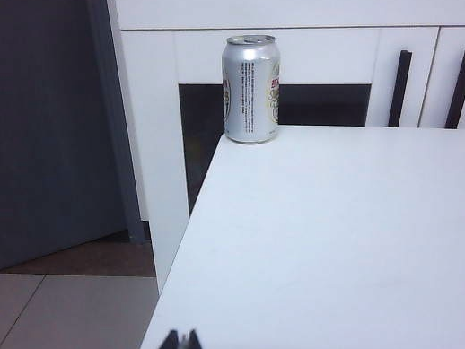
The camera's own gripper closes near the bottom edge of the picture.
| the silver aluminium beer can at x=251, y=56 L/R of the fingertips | right |
